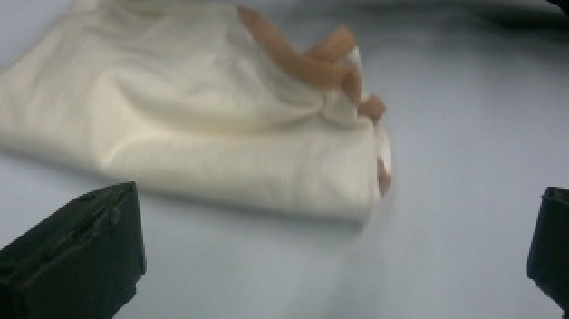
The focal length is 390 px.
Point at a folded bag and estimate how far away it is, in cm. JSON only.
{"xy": [151, 140], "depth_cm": 19.1}
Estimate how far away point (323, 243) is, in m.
0.18
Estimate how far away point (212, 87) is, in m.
0.21
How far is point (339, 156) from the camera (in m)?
0.18
